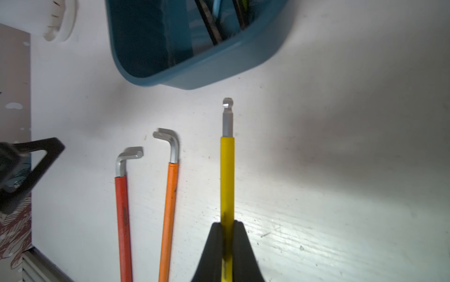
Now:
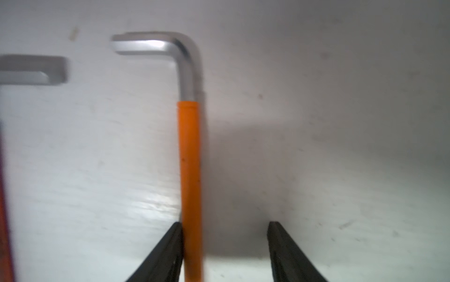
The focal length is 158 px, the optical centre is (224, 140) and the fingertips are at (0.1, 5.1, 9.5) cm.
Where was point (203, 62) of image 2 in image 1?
[184, 143]
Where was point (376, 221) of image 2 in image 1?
[285, 236]
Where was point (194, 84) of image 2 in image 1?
[177, 154]
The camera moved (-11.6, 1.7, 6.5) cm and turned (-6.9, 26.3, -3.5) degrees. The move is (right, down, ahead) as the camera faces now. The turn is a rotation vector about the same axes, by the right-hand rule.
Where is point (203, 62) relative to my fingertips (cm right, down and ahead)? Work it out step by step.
Same point in image 1: (184, 143)
Lens distortion: small
Corrected for the turn = (184, 143) rotated by (6.9, -26.3, 3.5) degrees = (89, 116)
Disparity in x = 89 - 203 = -114 px
Pixels from centre = 89 - 224 = -135 px
Depth = (focal length × move right - pixels from centre × move ahead) / disparity = (158 × (-11.6) - (-135) × 6.5) / (-114) = (-1832.8 - (-877.5)) / (-114) = -955.3 / (-114) = 8.4 cm
Right of the camera ≈ -1.1 cm
Down from the camera ≈ -3.8 cm
From the fingertips = (right, down, depth) - fingertips = (-1.1, -3.8, 8.4) - (0.1, 5.1, 9.5) = (-1.2, -8.9, -1.1) cm
Between the fingers? no
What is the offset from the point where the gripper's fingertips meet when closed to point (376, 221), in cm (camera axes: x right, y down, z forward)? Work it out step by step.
Same point in image 1: (285, 236)
Lens distortion: small
Corrected for the turn = (285, 236) rotated by (6.9, -26.3, 3.5) degrees = (204, 208)
Disparity in x = 204 - 376 = -172 px
Pixels from centre = 204 - 224 = -20 px
Depth = (focal length × move right - pixels from centre × move ahead) / disparity = (158 × (-11.6) - (-20) × 6.5) / (-172) = (-1832.8 - (-130)) / (-172) = -1702.8 / (-172) = 9.9 cm
Right of the camera ≈ 9.6 cm
Down from the camera ≈ 4.8 cm
From the fingertips = (right, down, depth) - fingertips = (9.6, 4.8, 9.9) - (0.1, 5.1, 9.5) = (9.5, -0.3, 0.4) cm
Between the fingers? no
